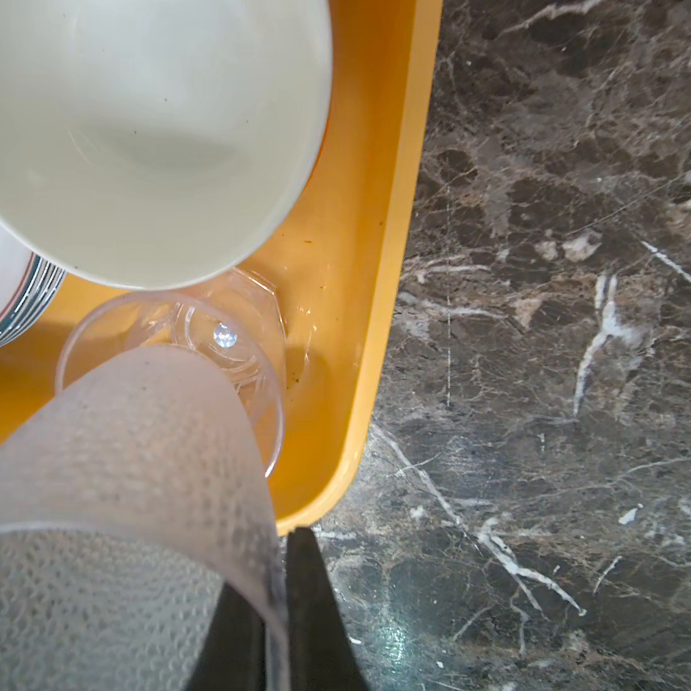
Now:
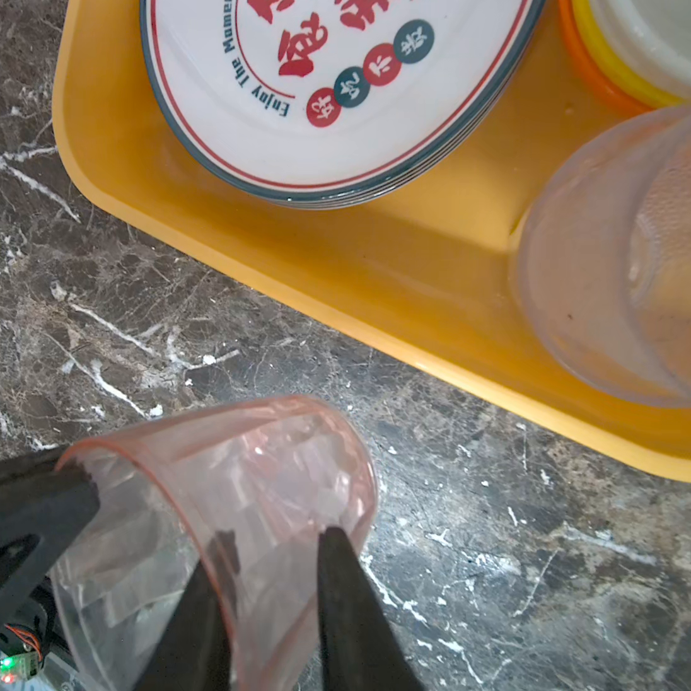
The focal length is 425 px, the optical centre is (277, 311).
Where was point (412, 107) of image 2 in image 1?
[4, 256]
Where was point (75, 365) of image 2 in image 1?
out of view
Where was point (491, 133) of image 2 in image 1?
hidden
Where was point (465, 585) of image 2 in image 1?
hidden
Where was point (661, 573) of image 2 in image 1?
[362, 542]
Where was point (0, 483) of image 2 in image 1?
moved
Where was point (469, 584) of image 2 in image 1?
hidden
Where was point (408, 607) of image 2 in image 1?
hidden
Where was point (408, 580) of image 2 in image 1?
hidden
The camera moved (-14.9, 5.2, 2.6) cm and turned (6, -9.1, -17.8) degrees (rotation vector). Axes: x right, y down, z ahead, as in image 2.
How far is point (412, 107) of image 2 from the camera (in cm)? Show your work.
Match in image 1: (4, 256)
Lens distortion: small, but non-square pixels can throw off triangulation
Estimated depth ~ 19.7 cm
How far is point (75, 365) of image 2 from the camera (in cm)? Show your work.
Match in image 1: out of view, so can't triangulate
Estimated depth ~ 33.3 cm
